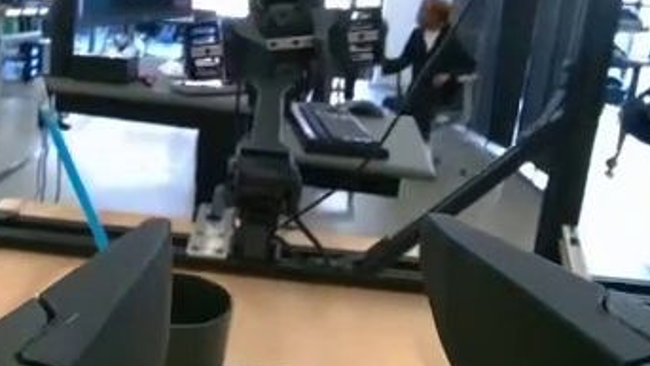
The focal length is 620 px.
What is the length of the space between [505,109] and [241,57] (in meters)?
5.173

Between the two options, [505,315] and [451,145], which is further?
[451,145]

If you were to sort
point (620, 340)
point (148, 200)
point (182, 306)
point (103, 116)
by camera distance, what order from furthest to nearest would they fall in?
point (148, 200) > point (103, 116) > point (182, 306) > point (620, 340)

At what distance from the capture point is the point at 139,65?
4.056 feet

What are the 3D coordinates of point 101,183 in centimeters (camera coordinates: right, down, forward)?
(-129.4, 0.2, 342.1)

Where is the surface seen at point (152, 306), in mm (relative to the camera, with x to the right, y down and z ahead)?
(-25, 18, 88)

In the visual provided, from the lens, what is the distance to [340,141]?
3.752 feet

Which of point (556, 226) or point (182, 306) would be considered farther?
point (556, 226)

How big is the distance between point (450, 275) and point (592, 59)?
2.300 feet

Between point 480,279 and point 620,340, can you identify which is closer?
point 620,340

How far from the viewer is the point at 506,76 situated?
211.91 inches

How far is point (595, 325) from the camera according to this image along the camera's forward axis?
0.237 ft

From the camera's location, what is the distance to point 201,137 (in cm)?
112.2

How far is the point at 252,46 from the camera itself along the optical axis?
1.649 ft

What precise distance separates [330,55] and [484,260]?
467 millimetres

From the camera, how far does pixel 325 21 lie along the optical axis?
1.746 ft

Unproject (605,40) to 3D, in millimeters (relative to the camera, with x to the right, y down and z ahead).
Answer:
(308, -160, 718)

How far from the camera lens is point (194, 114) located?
111.2 cm

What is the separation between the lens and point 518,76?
17.272ft

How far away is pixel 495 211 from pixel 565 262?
136.29 inches

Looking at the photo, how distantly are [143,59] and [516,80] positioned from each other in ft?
14.788

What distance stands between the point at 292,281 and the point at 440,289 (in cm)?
67.6

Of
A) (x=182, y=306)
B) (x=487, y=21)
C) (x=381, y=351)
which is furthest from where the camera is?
(x=487, y=21)
